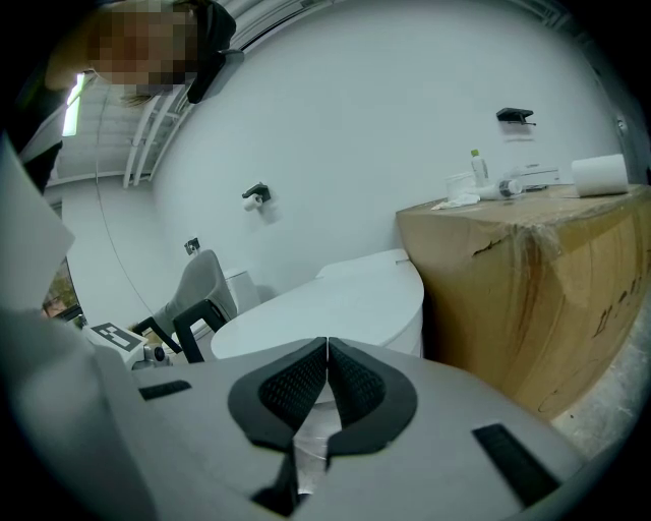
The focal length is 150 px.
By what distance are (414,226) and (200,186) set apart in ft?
5.794

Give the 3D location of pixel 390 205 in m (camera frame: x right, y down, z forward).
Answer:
(0.343, -0.313, 0.777)

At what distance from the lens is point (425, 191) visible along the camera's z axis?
695 millimetres

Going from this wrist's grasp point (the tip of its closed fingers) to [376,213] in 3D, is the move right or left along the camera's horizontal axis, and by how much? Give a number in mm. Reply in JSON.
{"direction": "right", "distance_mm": 283}

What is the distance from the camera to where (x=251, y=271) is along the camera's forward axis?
124.1 cm

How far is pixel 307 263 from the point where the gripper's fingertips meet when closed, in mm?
949

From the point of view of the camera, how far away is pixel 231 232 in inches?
46.55

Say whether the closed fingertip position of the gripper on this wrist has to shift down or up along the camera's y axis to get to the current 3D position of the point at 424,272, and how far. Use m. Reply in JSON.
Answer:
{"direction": "up", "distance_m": 0.027}

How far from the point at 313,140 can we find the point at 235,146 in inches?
26.60

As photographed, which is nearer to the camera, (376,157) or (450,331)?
(450,331)

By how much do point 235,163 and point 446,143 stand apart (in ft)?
4.620

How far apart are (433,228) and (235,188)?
4.316 ft

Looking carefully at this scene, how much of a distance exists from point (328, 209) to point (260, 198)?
47.5 cm

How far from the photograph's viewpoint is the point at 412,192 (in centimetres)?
71.9

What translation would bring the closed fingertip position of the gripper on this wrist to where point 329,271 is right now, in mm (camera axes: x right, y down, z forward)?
(16, -12, 602)

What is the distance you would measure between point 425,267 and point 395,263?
0.179 m

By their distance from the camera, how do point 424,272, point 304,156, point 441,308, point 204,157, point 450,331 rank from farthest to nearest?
1. point 204,157
2. point 304,156
3. point 424,272
4. point 441,308
5. point 450,331

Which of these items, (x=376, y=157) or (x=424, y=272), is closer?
(x=424, y=272)

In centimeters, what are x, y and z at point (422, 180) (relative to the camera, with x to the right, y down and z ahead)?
(50.5, -43.3, 68.1)

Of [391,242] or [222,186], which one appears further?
[222,186]

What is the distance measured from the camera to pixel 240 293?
97.2 centimetres

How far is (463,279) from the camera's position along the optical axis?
0.160 metres

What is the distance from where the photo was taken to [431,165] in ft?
2.099

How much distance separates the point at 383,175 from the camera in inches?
28.97

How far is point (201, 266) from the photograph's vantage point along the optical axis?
1.826ft

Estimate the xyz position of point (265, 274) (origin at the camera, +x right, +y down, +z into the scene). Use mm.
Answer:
(-496, 97, 1197)

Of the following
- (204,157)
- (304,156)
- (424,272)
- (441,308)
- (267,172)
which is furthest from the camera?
(204,157)
